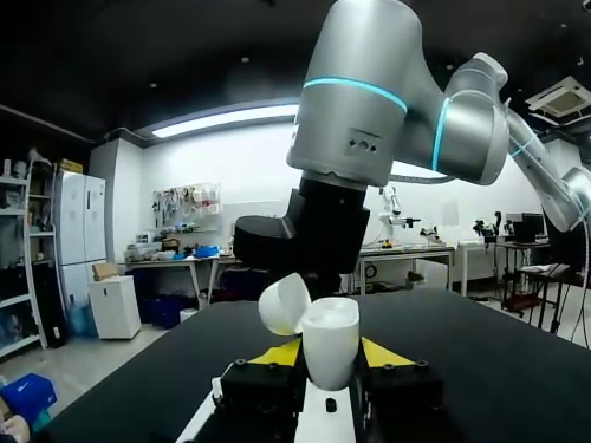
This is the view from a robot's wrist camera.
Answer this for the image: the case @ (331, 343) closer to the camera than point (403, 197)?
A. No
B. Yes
B. Yes
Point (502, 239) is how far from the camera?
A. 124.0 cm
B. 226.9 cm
B. 226.9 cm
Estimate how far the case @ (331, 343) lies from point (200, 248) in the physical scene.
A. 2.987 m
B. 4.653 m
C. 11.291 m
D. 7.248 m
A. 2.987 m
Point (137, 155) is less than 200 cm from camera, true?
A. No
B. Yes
A. No
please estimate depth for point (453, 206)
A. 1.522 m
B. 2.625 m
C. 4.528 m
B. 2.625 m
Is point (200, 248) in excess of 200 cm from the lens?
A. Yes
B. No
A. Yes
